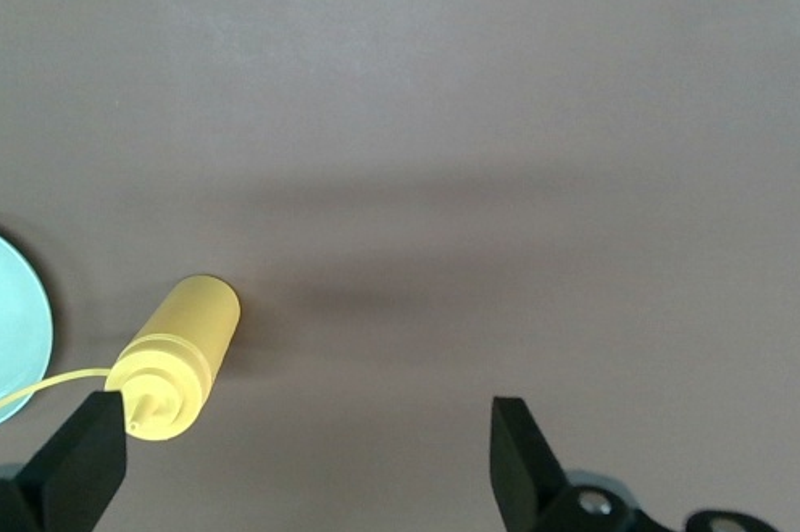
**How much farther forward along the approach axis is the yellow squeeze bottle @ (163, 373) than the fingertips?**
21.9 centimeters

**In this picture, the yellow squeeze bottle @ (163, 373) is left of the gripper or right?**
left

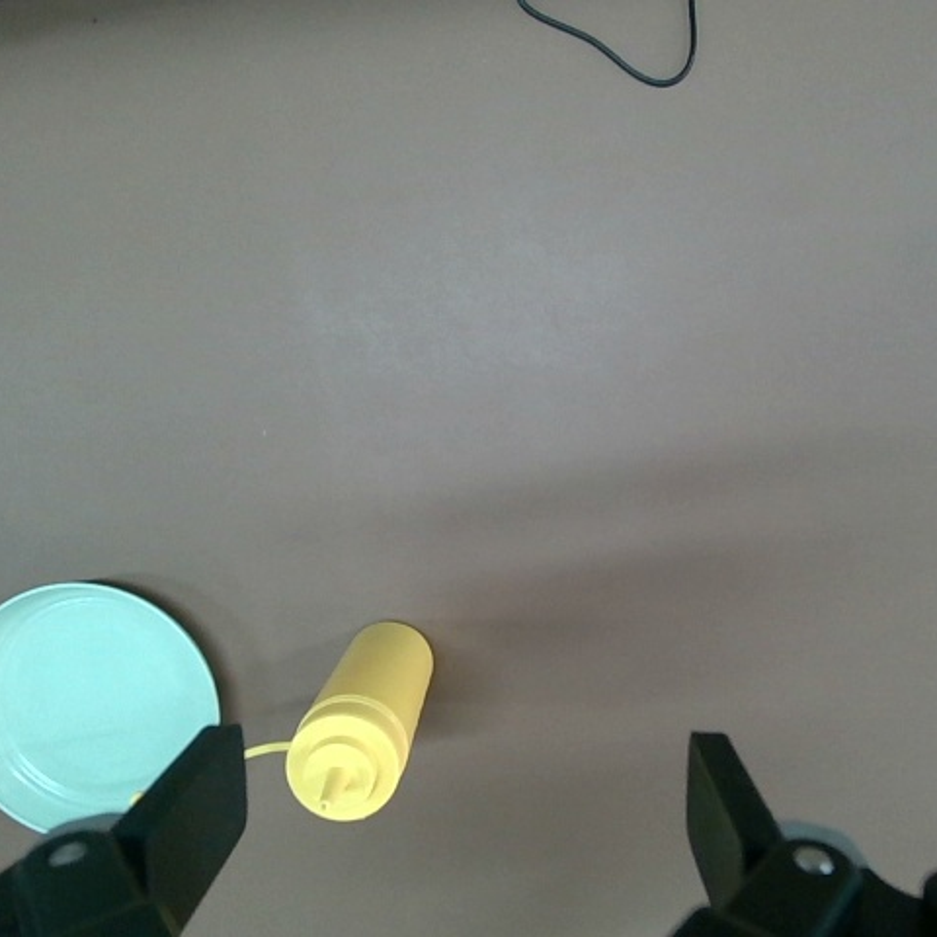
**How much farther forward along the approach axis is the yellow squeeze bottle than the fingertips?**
22.9 centimeters

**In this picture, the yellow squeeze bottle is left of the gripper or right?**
left

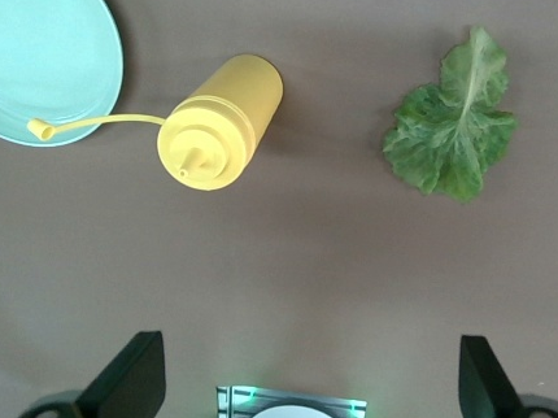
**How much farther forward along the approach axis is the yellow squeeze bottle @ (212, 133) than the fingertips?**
17.3 centimeters

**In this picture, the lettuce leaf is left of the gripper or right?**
right

